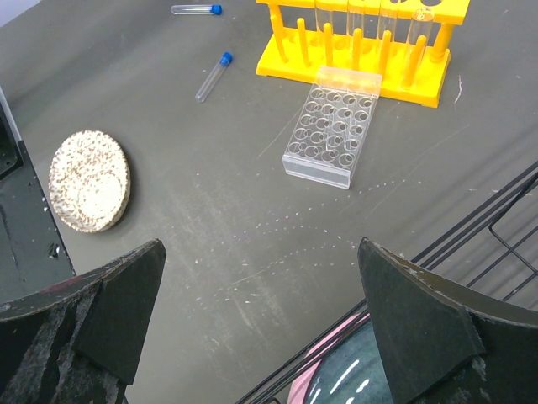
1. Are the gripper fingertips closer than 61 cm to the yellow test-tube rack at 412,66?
Yes
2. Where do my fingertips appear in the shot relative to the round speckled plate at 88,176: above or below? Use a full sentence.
In the shot, the fingertips are below the round speckled plate at 88,176.
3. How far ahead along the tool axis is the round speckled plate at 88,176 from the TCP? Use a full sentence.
Measured along the approach axis, the fingertips are short of the round speckled plate at 88,176 by 23.6 cm.
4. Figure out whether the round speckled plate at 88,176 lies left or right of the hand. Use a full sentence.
In this image, the round speckled plate at 88,176 sits on the gripper's left.
